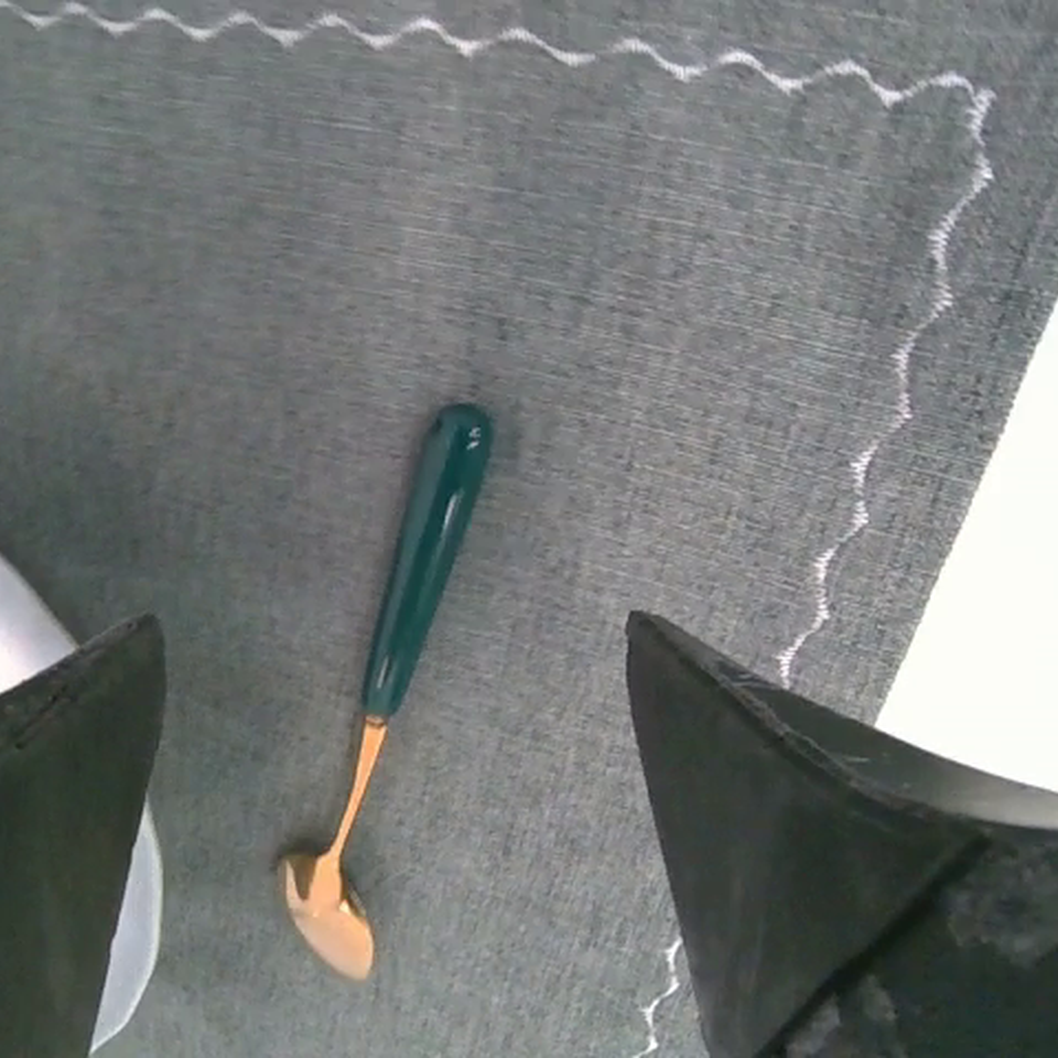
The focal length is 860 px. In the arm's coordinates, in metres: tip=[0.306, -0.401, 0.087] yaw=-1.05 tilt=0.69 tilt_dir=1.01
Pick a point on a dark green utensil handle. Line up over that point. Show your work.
Dark green utensil handle: pixel (457, 441)
Going straight down, the gripper lands at: (495, 536)
Gap right in the image ≈ -0.007 m
Gap up in the image ≈ 0.024 m
Image right, in the arm's axes = (cos(yaw), sin(yaw)) = (cos(-1.05), sin(-1.05)) = (0.498, -0.867)
Image up, in the arm's axes = (-sin(yaw), cos(yaw)) = (0.867, 0.498)
Move = gap right × image right + gap up × image up = -0.007 × (0.498, -0.867) + 0.024 × (0.867, 0.498) = (0.017, 0.018) m
Goal = tip + move = (0.306, -0.401) + (0.017, 0.018) = (0.323, -0.383) m
Distance to move = √(0.017² + 0.018²) = 0.025 m
Already lined up (within 0.02 m)? 0.025 ≥ 0.02, so no
